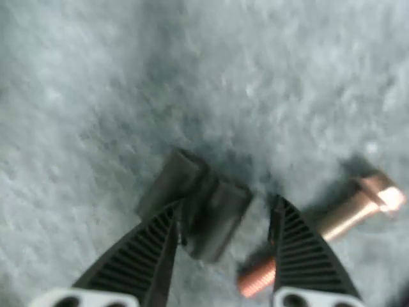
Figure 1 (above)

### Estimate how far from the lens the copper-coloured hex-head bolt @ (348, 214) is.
about 0.10 meters

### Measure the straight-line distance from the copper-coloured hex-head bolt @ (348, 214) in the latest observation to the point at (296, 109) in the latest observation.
about 0.04 meters

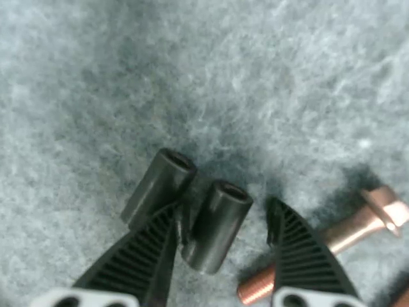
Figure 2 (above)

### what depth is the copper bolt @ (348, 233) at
about 0.09 meters

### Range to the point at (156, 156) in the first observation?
about 0.13 meters

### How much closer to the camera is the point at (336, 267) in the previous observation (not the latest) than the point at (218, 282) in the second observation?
0.02 meters

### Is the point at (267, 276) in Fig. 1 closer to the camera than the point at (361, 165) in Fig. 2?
nope

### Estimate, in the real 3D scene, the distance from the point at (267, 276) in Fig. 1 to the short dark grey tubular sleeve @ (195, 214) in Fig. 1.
about 0.04 meters

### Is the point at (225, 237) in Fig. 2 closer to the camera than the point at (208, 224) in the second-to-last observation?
yep

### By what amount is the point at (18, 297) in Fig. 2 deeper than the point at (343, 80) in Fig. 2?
about 0.04 meters

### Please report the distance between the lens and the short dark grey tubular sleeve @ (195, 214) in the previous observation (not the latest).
about 0.12 meters

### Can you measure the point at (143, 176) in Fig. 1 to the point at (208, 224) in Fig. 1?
about 0.04 meters

